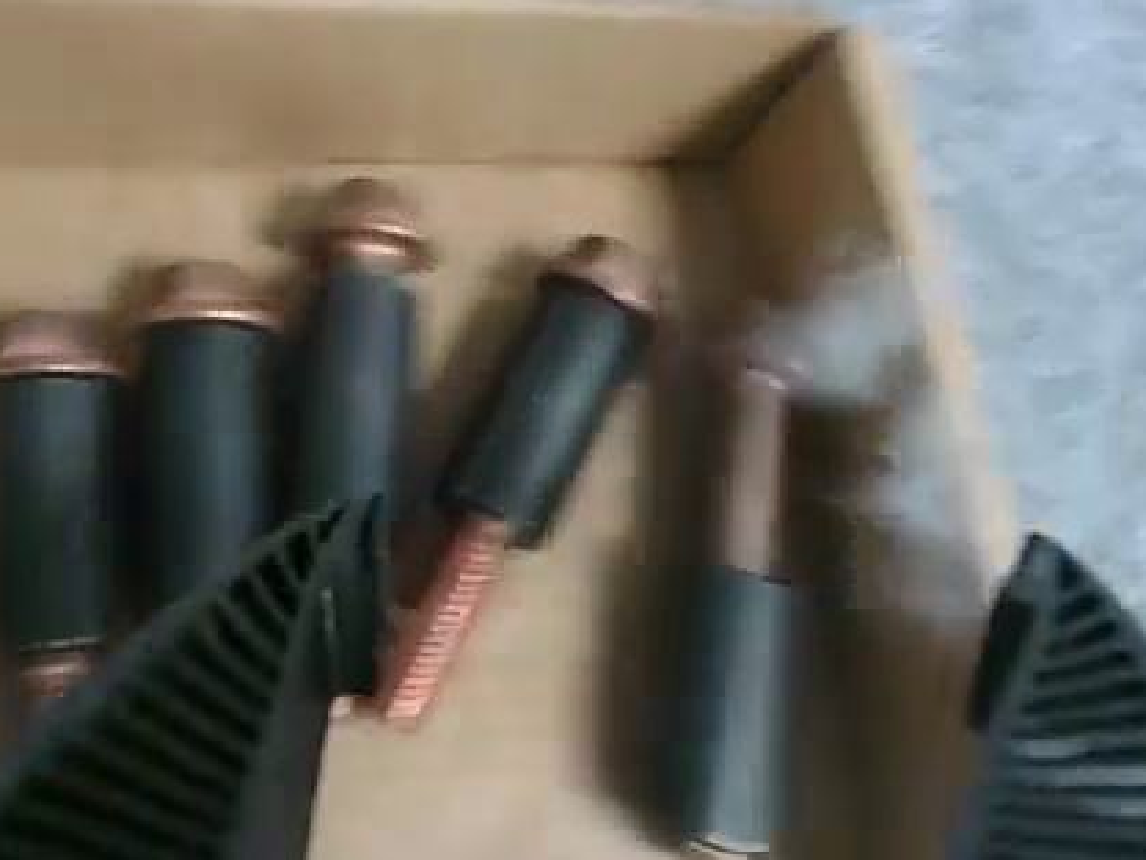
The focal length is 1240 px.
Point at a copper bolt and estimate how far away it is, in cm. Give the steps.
Pixel: (439, 624)
Opposite edges: (389, 720), (491, 515)
Size in pixels = √((491 − 389)² + (720 − 515)²) = 229 px
Physical size ≈ 2.9 cm
Depth = focal length × physical size / size in pixels = 1240 × 2.9 / 229 = 15.7 cm
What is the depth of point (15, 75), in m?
0.168
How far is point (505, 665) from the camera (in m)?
0.174
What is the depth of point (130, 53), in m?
0.167
